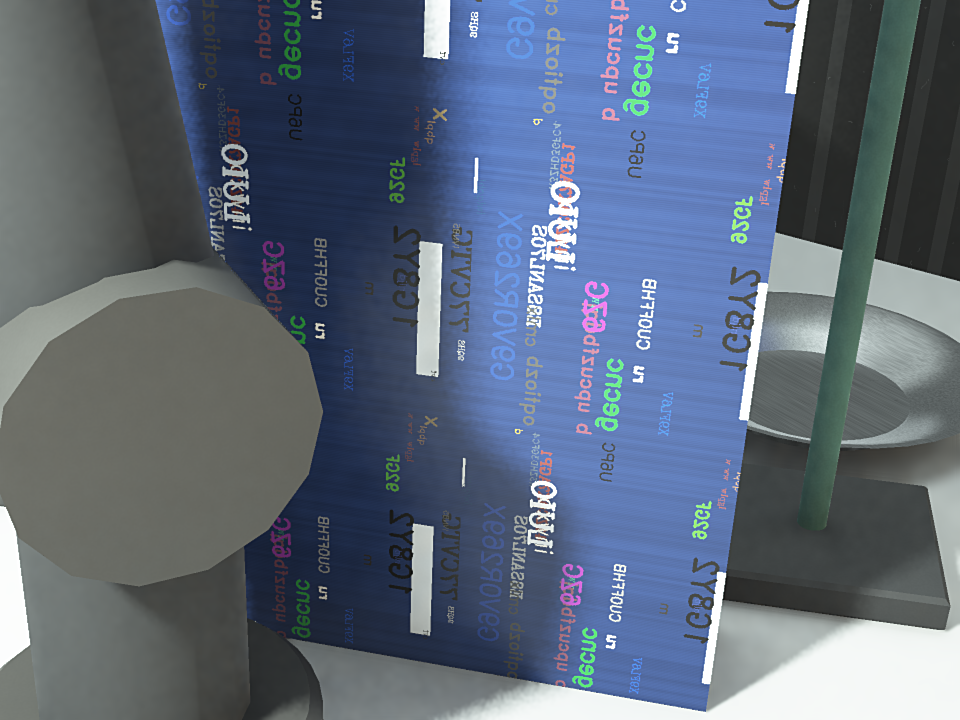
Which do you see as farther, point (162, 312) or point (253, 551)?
point (253, 551)

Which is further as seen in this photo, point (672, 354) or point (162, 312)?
point (672, 354)

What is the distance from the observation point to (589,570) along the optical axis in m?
0.485

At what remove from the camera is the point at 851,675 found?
1.717 feet

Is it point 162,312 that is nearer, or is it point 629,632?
point 162,312

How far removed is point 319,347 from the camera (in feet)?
1.543

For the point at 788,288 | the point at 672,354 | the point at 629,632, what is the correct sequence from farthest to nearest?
the point at 788,288 → the point at 629,632 → the point at 672,354

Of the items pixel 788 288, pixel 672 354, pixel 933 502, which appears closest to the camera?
pixel 672 354

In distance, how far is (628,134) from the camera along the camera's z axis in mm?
416

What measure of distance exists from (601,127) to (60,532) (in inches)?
7.50

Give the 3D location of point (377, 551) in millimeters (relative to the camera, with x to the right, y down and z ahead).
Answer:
(-36, 68, 502)

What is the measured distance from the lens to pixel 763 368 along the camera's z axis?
738mm

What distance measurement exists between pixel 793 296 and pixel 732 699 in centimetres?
32.6

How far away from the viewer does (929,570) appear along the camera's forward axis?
560 mm

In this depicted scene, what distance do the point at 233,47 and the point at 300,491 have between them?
157mm

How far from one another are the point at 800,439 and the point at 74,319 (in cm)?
39.1

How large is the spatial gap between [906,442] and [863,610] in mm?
116

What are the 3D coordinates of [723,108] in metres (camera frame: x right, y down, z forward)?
(0.070, -0.072, 0.406)

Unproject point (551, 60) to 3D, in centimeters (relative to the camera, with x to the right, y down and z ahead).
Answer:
(2.1, -8.7, 41.1)

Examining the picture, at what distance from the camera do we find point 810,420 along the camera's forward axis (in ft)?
2.263

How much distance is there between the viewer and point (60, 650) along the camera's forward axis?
1.309 feet

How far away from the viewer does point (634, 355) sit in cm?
44.6

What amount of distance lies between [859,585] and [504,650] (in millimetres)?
145
